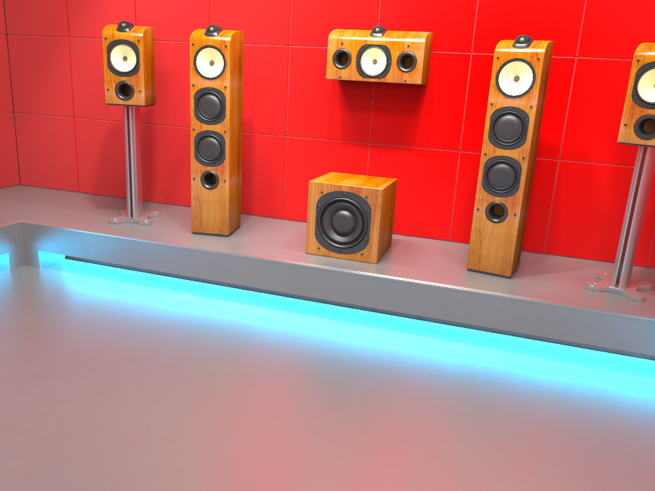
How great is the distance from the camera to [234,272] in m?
2.73

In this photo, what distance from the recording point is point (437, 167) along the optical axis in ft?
10.1

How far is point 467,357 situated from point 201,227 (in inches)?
59.4

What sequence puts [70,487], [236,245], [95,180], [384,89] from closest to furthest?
[70,487] < [236,245] < [384,89] < [95,180]

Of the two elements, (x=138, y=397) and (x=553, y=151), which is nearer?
(x=138, y=397)

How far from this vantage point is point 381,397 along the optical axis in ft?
6.57

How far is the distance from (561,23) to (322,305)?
70.8 inches

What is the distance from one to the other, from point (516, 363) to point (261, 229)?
155 centimetres

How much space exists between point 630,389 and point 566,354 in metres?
0.31

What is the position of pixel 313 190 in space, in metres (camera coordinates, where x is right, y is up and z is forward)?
(-0.07, 0.26, 2.69)

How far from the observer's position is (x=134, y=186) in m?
3.13

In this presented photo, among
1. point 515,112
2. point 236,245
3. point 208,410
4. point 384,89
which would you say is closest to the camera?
point 208,410

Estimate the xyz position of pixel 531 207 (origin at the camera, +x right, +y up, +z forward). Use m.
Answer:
(1.08, 0.20, 3.00)

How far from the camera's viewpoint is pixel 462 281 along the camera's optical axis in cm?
251

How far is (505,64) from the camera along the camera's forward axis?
94.1 inches

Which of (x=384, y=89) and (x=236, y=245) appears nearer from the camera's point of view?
(x=236, y=245)

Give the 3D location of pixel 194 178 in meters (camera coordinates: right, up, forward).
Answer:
(-0.68, 0.34, 2.92)

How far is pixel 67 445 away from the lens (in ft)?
5.41

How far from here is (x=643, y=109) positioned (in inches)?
89.0

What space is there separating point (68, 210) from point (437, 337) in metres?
2.27

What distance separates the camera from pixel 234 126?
9.56 feet

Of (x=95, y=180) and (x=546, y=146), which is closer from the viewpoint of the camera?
(x=546, y=146)

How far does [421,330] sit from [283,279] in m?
0.68
